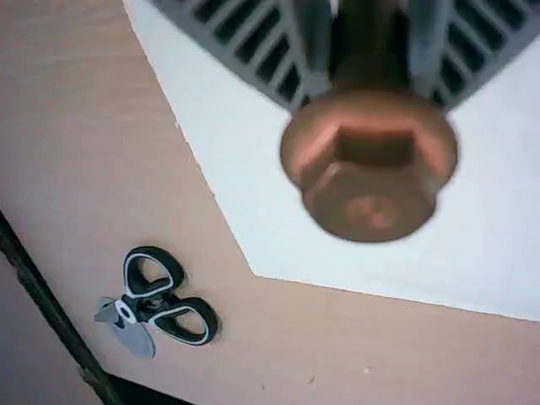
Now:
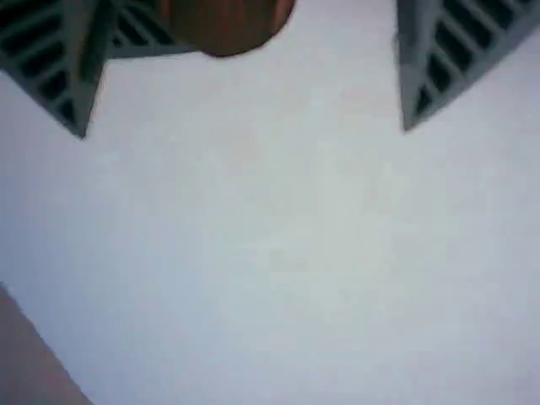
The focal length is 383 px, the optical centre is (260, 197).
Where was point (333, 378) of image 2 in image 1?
out of view
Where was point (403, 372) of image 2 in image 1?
out of view
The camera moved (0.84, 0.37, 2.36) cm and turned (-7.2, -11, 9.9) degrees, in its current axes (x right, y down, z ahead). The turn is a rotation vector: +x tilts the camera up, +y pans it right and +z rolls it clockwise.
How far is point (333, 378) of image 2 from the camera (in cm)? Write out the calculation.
In image 1: out of view, so can't triangulate
Estimated depth: about 22.5 cm
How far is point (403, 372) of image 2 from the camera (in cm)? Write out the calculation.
In image 1: out of view, so can't triangulate
Estimated depth: about 24.6 cm
